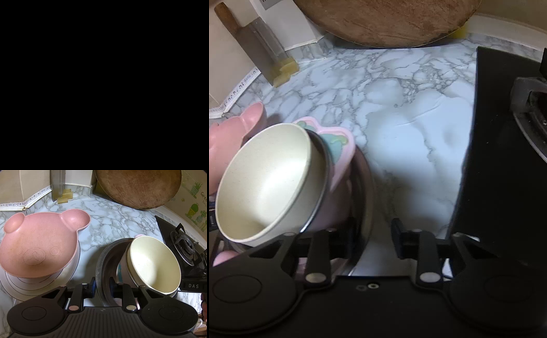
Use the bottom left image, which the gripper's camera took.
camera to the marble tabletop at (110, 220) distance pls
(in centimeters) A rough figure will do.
33 cm.
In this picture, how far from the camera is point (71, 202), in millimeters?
349 mm.
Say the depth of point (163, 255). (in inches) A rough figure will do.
7 in.
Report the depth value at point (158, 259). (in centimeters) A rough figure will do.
18 cm.
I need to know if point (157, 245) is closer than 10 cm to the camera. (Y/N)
N.
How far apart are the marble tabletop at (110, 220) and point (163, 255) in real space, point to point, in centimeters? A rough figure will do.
21 cm.
